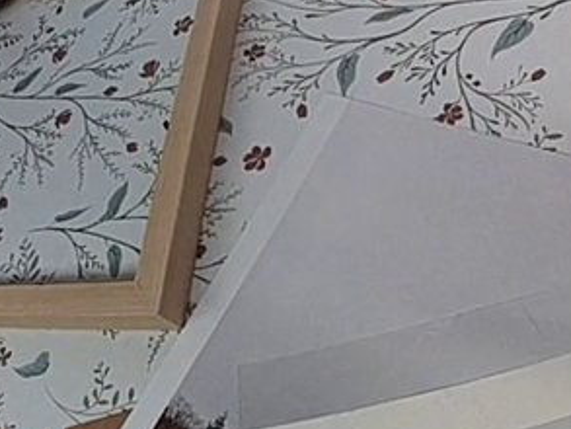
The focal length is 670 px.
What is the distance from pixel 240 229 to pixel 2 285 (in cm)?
14.9

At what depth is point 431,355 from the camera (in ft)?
0.903

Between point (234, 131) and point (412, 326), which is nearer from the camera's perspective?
point (412, 326)

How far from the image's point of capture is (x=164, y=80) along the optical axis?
0.429 metres

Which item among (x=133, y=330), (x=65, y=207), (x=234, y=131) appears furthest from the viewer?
(x=65, y=207)

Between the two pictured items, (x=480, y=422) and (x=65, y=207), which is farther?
(x=65, y=207)

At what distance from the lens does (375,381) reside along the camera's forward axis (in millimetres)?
279

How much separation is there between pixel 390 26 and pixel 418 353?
0.194 meters

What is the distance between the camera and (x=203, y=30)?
1.321 ft

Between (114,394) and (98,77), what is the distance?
239 mm

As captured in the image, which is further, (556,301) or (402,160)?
(402,160)

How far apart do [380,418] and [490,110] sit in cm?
16.0

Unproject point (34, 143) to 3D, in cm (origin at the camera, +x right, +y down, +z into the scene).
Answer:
(-18.2, -5.0, 45.5)

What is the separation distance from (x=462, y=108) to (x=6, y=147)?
0.330m

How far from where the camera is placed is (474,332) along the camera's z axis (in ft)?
0.895

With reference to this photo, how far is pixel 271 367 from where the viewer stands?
0.989ft

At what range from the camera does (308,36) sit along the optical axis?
0.396 meters

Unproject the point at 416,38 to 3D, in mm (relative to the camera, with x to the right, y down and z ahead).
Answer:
(74, -99, 362)

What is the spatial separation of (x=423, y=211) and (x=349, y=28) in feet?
0.444

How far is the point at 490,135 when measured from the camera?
315 mm

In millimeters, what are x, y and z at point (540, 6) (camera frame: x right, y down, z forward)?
(143, -113, 339)

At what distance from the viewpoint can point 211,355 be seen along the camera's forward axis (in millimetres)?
317

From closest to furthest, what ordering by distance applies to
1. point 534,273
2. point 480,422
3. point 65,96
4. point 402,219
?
point 480,422
point 534,273
point 402,219
point 65,96
